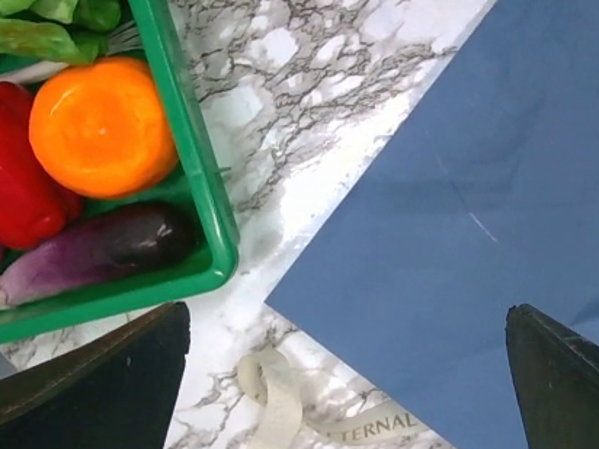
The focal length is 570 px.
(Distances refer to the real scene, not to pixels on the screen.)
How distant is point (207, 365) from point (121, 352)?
11.51 inches

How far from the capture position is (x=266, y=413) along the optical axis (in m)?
0.356

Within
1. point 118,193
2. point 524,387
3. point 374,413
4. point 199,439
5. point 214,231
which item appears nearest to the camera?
point 524,387

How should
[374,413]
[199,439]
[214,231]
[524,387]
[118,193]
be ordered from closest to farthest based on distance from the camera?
1. [524,387]
2. [214,231]
3. [118,193]
4. [374,413]
5. [199,439]

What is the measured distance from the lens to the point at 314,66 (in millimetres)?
352

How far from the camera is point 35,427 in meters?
0.087

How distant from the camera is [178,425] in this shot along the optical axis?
409 millimetres

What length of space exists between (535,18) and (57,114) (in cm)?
27.3

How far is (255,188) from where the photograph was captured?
371 mm

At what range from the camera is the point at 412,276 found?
13.99 inches

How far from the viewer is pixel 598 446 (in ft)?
0.281

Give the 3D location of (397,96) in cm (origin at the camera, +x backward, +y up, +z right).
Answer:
(-34.3, 7.7, 6.0)

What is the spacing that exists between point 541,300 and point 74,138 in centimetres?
28.8

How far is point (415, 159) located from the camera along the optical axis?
345 mm

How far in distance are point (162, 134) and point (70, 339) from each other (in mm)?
180

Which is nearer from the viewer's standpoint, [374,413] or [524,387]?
[524,387]

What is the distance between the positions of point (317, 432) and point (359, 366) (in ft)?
0.198

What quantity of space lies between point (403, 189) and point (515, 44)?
107 millimetres

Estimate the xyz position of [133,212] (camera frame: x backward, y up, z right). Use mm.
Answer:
(-352, 7, -98)

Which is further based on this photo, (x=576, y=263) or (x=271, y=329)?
(x=271, y=329)

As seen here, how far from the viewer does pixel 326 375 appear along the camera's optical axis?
0.381 metres

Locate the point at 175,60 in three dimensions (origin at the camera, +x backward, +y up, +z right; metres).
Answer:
(-0.320, 0.088, -0.066)

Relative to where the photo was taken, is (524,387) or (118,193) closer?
(524,387)
